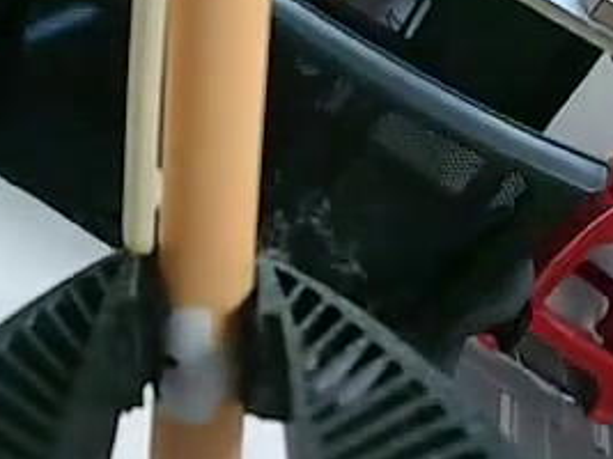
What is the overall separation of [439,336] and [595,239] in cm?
136.3

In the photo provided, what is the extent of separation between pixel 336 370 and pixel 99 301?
0.031m

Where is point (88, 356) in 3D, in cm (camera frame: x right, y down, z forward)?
(-2.3, 1.4, 11.2)

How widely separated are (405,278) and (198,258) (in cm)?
65.1

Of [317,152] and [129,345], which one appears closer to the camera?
[129,345]

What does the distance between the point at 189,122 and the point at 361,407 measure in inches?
1.51

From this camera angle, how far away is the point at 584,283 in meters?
2.339

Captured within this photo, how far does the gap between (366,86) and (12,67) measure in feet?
1.098

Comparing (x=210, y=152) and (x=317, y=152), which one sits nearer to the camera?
(x=210, y=152)

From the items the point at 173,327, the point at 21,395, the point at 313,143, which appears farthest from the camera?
the point at 313,143

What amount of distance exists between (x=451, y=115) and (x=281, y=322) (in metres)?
0.521

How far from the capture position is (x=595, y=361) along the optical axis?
216.9 cm

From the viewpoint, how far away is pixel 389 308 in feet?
2.624

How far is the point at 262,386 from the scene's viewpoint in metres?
0.127

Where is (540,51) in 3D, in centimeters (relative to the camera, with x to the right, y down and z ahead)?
(42.6, -32.4, 188.9)

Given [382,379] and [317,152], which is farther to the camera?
[317,152]

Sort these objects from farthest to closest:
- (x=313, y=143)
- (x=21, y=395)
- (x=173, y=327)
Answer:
(x=313, y=143)
(x=173, y=327)
(x=21, y=395)

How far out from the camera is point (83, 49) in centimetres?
74.1

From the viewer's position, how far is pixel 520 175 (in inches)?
25.81

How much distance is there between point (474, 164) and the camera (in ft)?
2.168

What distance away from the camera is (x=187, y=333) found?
131 mm

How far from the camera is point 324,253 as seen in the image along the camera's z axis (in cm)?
78.1

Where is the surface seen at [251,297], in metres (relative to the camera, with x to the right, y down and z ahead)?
(-0.007, 0.009, 0.134)
